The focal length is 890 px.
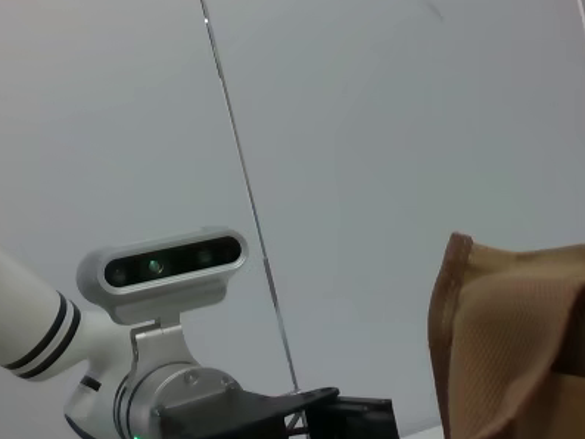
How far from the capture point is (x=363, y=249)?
2.851 ft

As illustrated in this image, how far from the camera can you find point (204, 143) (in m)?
0.850

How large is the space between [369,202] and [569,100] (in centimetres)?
23.8

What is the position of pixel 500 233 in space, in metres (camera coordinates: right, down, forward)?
(0.209, 0.014, 0.891)

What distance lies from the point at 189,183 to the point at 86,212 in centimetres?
9.7

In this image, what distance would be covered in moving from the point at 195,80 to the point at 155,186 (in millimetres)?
108

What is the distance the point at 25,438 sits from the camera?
0.810 m

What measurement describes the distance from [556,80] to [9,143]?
539mm

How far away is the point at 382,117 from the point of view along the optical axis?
879mm

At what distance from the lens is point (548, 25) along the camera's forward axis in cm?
91.2

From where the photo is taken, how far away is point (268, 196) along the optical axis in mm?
858

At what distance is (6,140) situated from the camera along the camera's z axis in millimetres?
821

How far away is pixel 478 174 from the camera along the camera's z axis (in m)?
0.890

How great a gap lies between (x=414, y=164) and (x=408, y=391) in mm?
223

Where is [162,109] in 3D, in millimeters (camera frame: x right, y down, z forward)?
(-122, -103, 845)

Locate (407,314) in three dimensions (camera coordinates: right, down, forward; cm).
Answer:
(11.3, 9.3, 87.1)

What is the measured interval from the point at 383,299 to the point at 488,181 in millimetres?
161

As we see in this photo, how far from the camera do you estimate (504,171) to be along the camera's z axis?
895mm
